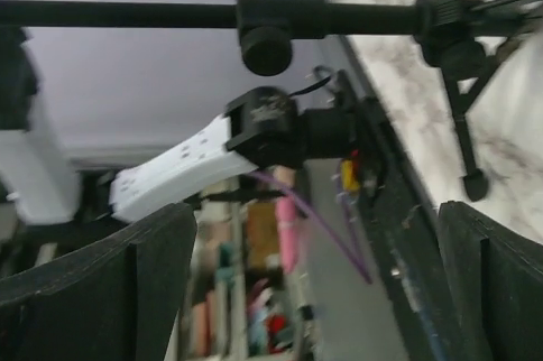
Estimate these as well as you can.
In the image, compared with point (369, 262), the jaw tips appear higher.
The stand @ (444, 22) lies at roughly 7.9 inches from the camera.
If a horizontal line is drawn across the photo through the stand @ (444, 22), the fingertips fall below it.
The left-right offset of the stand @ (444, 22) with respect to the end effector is 2.3 inches to the right.
